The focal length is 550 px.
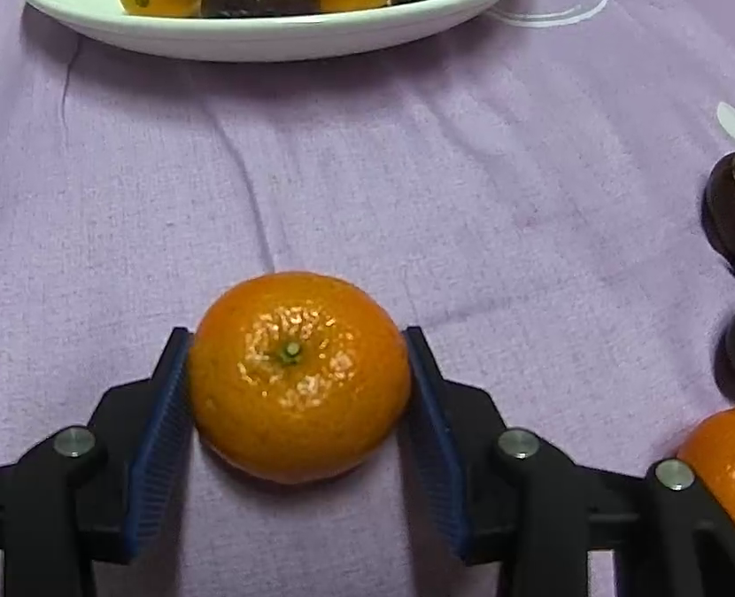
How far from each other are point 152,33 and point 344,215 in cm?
8.1

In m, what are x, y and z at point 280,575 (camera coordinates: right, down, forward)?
(-0.016, 0.060, 0.105)

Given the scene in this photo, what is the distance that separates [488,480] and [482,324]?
63mm

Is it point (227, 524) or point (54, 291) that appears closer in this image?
point (227, 524)

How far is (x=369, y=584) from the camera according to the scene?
0.106 metres

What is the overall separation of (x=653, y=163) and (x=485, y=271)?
0.087m

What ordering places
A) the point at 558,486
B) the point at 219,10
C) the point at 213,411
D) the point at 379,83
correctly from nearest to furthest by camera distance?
the point at 558,486 → the point at 213,411 → the point at 219,10 → the point at 379,83

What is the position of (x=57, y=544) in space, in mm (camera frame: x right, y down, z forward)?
(-38, 34, 57)

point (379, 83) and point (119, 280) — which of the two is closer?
point (119, 280)

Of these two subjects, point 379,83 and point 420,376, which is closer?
point 420,376

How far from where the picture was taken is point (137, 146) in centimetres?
15.8

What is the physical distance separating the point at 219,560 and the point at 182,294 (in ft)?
0.223

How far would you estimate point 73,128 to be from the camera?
16.0 cm

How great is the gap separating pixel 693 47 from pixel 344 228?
0.697 ft

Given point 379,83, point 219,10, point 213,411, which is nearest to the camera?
point 213,411

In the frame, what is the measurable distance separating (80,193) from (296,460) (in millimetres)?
109

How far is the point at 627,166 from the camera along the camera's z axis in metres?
0.173

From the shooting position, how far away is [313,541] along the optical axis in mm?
110

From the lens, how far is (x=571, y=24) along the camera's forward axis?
21.7 centimetres

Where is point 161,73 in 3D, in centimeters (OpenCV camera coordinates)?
(-7.5, -8.1, 17.6)

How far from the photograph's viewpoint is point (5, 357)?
12.0cm

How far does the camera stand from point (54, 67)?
0.175 metres

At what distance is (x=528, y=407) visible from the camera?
0.423ft
